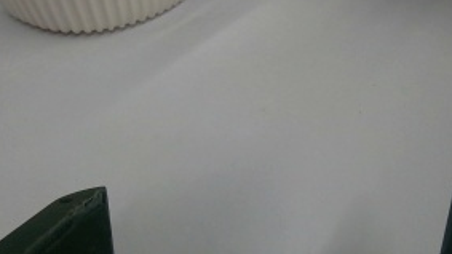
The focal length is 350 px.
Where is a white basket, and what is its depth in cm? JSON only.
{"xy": [63, 8], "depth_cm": 20.4}
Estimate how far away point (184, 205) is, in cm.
15.5
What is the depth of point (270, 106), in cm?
19.6
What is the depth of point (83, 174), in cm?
16.1
